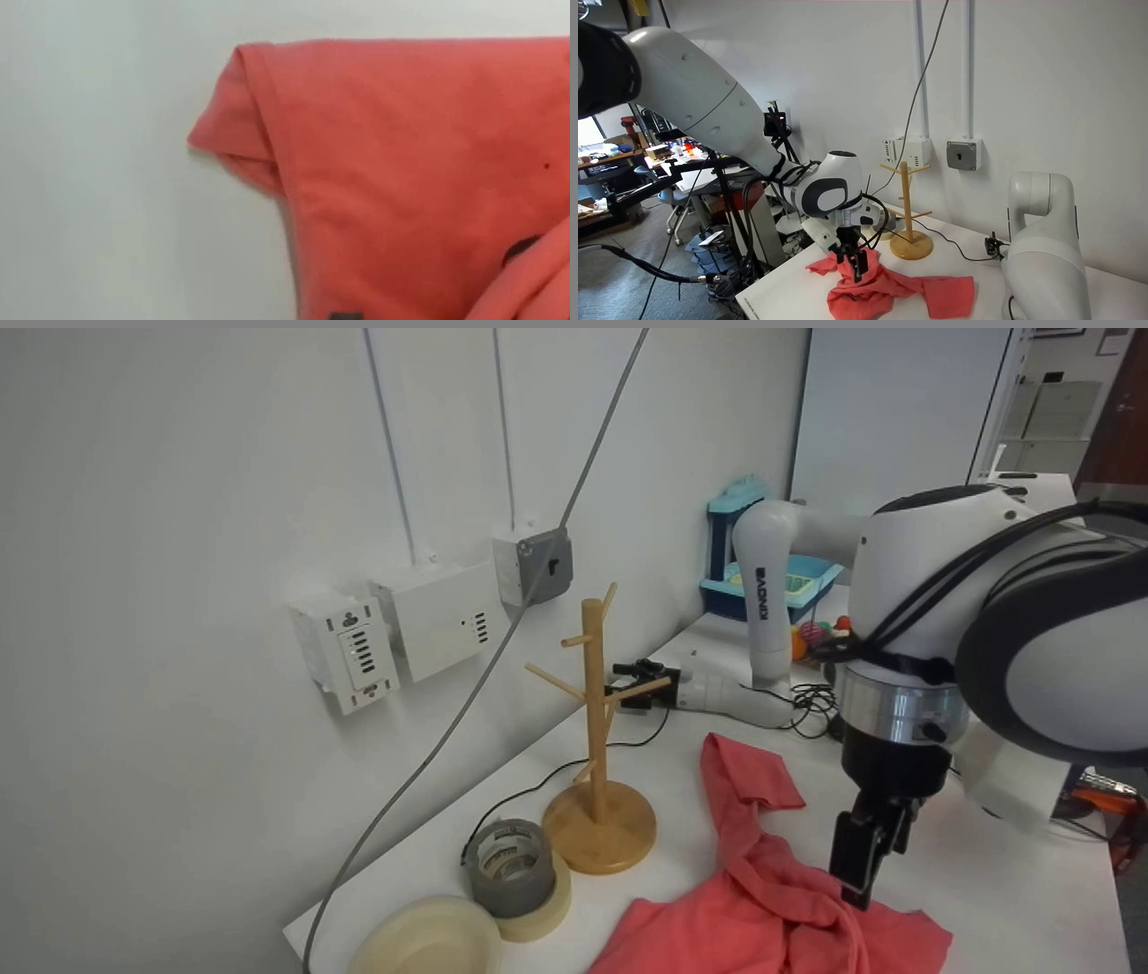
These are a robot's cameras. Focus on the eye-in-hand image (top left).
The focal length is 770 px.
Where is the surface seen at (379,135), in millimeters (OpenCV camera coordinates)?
(32, -9, 259)

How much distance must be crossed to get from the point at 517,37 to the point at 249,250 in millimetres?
129

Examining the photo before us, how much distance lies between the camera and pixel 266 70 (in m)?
0.261

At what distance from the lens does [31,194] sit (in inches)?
12.19

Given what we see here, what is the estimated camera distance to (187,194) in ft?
0.989

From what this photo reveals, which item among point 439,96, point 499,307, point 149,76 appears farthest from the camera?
point 149,76

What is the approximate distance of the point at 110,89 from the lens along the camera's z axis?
300 mm

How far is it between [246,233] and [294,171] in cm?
5.0

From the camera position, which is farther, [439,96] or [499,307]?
[439,96]

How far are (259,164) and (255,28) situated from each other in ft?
0.162

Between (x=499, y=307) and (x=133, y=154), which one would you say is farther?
(x=133, y=154)

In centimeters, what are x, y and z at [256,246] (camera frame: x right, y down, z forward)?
(-1.1, 3.4, 30.0)

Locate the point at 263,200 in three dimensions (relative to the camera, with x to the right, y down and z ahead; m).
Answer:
(-0.008, 0.016, 0.297)

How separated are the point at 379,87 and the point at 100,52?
0.106 m

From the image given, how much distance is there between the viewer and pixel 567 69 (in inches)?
10.11

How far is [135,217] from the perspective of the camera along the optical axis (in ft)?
1.001

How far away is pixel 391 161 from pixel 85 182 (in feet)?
0.392

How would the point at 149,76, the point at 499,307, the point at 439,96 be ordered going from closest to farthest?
the point at 499,307 → the point at 439,96 → the point at 149,76

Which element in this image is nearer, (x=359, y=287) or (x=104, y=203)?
(x=359, y=287)

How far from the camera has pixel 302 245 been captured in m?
0.264

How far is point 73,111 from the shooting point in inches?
11.93

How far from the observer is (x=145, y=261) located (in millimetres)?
307
